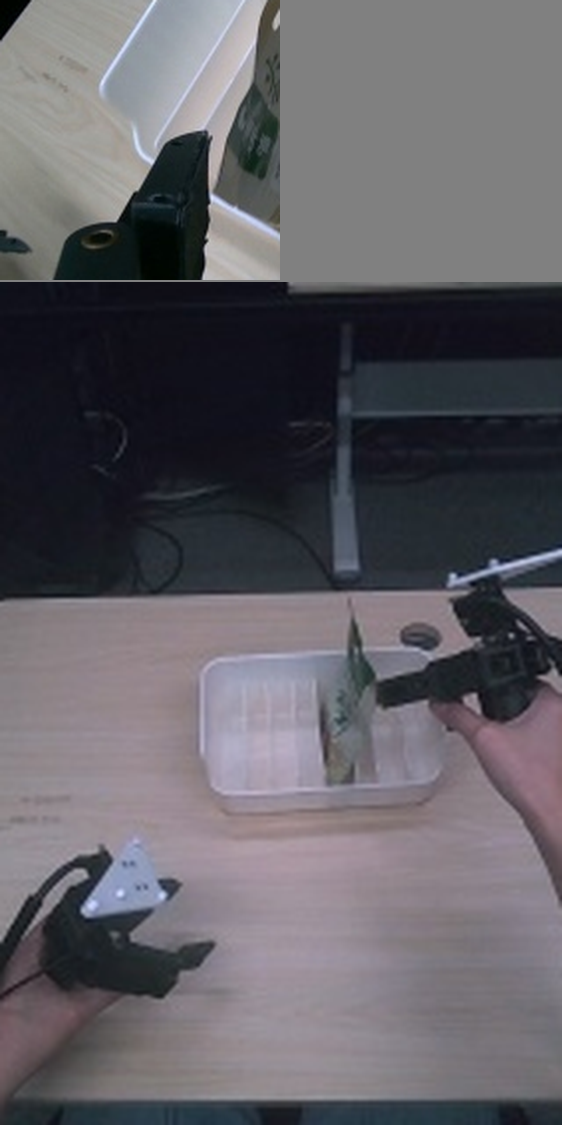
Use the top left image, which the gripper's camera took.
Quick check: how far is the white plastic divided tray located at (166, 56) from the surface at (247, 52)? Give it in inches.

~2.2 in

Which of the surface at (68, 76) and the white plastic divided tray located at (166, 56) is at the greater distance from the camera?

The surface at (68, 76) is the more distant one.

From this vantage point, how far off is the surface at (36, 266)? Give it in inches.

That's 15.1 in.

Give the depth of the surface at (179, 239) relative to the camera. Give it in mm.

About 71 mm from the camera.

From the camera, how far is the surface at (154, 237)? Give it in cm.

7.3 cm.

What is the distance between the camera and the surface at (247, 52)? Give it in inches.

Roughly 10.1 in.

